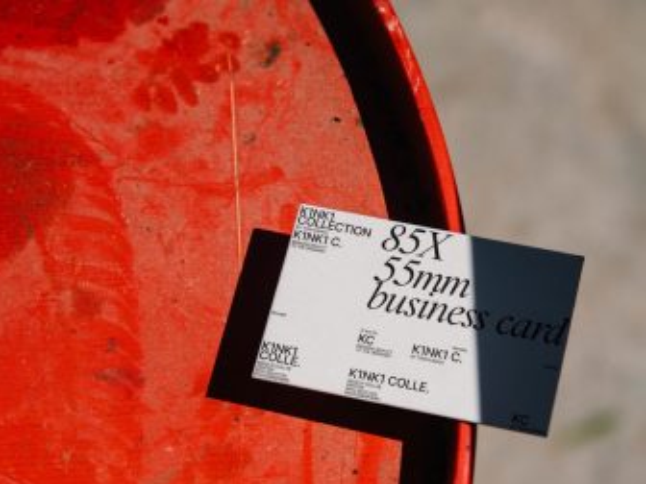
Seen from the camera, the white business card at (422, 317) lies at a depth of 15.7 inches.
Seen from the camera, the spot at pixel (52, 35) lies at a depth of 17.0 inches.
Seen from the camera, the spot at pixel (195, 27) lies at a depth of 17.2 inches.
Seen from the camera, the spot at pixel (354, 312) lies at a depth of 15.8 inches.
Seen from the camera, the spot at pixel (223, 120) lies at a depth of 16.8 inches.
